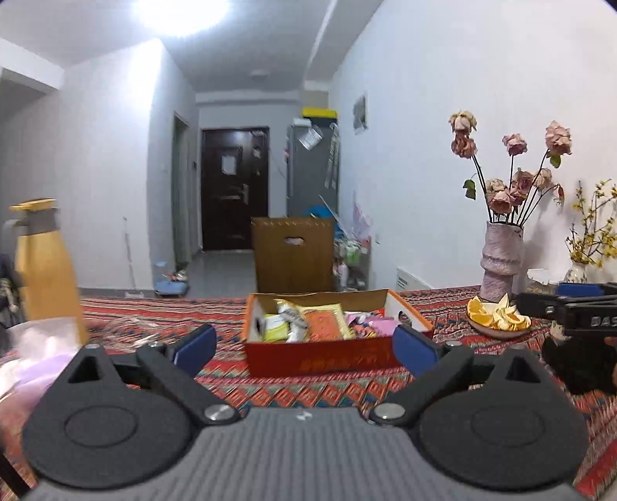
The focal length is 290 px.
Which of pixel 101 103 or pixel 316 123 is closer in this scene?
pixel 101 103

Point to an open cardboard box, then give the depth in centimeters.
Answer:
(323, 358), 44.7 centimeters

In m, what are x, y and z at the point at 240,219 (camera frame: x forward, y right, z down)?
(4.820, -1.149, -0.518)

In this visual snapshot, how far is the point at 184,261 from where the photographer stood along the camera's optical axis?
3.929 meters

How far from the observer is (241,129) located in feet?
14.840

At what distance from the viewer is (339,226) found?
292.5 centimetres

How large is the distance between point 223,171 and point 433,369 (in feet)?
16.311

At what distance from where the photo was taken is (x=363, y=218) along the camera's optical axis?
7.941 feet

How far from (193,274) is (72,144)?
87.47 inches

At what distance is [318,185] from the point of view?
10.480 ft

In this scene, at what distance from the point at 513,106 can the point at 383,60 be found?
1356 millimetres

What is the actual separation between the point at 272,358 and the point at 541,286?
68.7 centimetres

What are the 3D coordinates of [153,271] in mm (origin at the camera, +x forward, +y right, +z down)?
(2685, -1582, 208)

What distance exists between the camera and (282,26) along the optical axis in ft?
7.527

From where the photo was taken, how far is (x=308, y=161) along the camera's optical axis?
312.9 cm

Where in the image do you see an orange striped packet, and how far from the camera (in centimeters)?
(326,326), 53.5 centimeters

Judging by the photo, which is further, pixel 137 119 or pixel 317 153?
pixel 317 153

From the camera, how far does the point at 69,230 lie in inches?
92.42

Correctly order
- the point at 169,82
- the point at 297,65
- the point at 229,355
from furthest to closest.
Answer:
1. the point at 297,65
2. the point at 169,82
3. the point at 229,355
